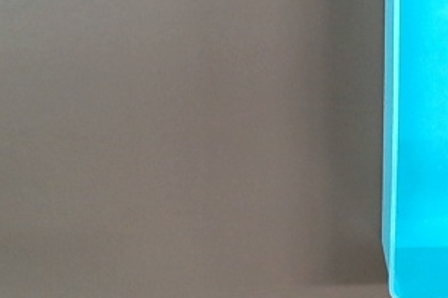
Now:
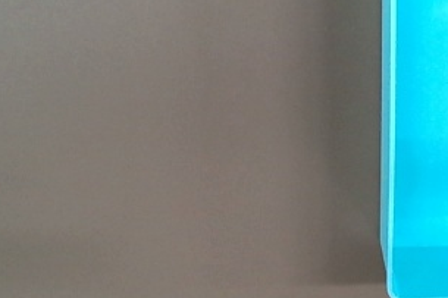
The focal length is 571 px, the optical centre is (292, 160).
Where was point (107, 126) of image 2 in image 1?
[110, 126]
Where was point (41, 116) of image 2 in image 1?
[44, 115]
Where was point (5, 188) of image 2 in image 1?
[7, 187]
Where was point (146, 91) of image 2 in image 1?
[148, 91]
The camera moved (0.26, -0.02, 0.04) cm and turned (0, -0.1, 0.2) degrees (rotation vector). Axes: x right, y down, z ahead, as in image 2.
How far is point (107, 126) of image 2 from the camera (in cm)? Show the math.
In image 1: (110, 126)
Lens distortion: small
With the camera's turn undone = (110, 126) rotated by (0, 0.1, -0.2) degrees = (111, 127)
Disparity in x = 111 − 107 = 4 px, too small to triangulate
Depth by eye ≈ 55.1 cm
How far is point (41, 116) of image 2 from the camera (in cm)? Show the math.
In image 1: (44, 115)
Lens distortion: small
With the camera's turn undone = (44, 115) rotated by (0, 0.1, -0.2) degrees = (45, 116)
Disparity in x = 45 − 41 = 4 px, too small to triangulate
Depth by eye ≈ 54.8 cm
